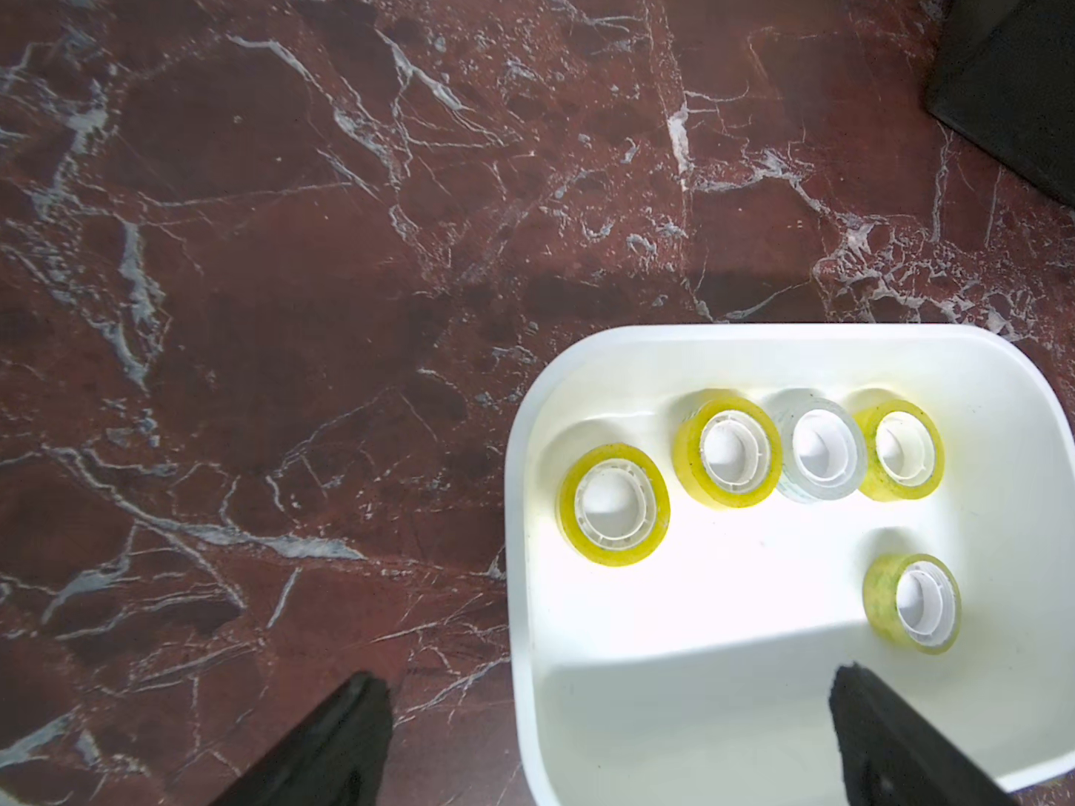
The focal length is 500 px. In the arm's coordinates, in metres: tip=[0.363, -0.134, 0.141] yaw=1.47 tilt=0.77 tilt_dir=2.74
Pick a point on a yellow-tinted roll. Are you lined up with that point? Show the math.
Yellow-tinted roll: at (914, 445)
Going straight down, the gripper lands at: (529, 614)
Error right in the picture: about 0.193 m
Error up in the picture: about 0.073 m
Picture right, in the arm's axes = (cos(yaw), sin(yaw)) = (cos(1.47), sin(1.47)) = (0.101, 0.995)
Picture up, in the arm's axes = (-sin(yaw), cos(yaw)) = (-0.995, 0.101)
Move = error right * picture right + error up * picture up = 0.193 * (0.101, 0.995) + 0.073 * (-0.995, 0.101) = (-0.053, 0.199) m
Target = tip + move = (0.363, -0.134) + (-0.053, 0.199) = (0.310, 0.065) m
Length of the move = sqrt((-0.053)^2 + 0.199^2) = 0.206 m
Lined up (within 0.02 m)? 0.206 >= 0.02, so no
